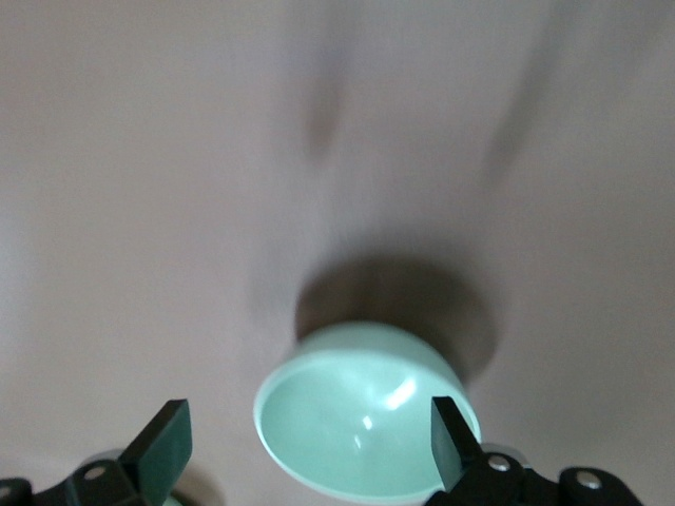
If I'm looking through this camera, how far away is the surface at column 411, row 359, in cm? Roughly is fine.
=> 22 centimetres
Of the green bowl at pixel column 364, row 422 and the surface at column 194, row 92, which sits deeper in the scene?
=> the green bowl at pixel column 364, row 422
Is it the surface at column 566, row 219 or the surface at column 379, row 274 that's closer to the camera?
=> the surface at column 566, row 219
The surface at column 140, row 85 or the surface at column 32, row 173, which one's closer?
=> the surface at column 140, row 85
